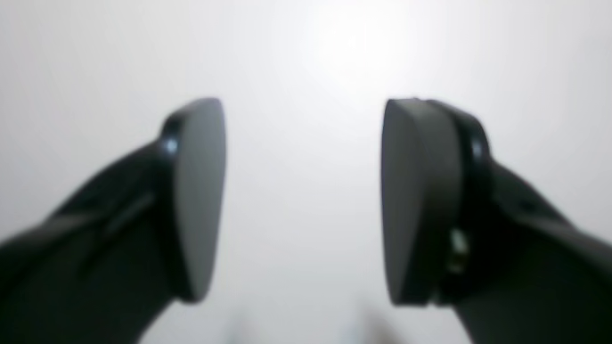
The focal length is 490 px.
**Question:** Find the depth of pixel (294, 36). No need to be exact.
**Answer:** 0.22 meters

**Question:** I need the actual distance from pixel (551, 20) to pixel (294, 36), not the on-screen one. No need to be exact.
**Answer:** 0.11 meters

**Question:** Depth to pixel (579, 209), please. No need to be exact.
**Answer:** 0.19 meters

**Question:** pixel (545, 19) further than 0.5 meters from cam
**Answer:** No

